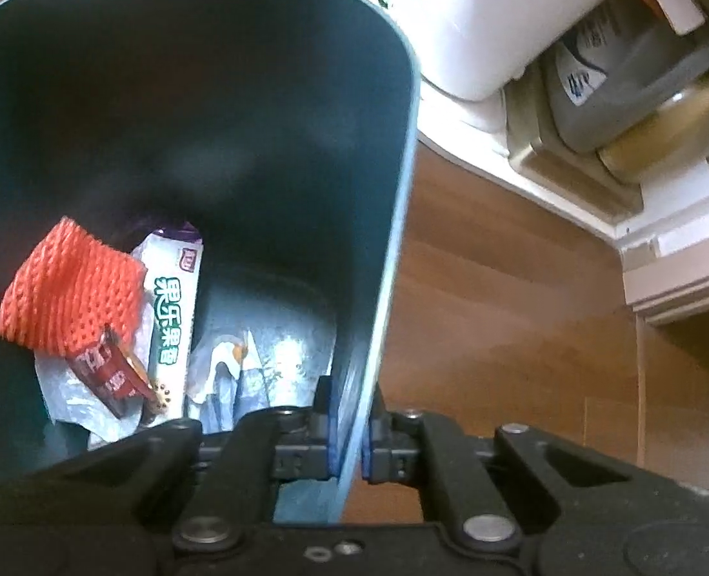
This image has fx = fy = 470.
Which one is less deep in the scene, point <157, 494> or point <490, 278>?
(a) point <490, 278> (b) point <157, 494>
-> b
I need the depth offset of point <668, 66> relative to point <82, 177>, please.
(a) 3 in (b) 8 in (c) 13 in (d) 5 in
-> b
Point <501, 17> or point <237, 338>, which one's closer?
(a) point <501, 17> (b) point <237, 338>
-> b
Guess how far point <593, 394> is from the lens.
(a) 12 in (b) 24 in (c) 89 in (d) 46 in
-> b
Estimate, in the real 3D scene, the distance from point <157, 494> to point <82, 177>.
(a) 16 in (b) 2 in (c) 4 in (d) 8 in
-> d
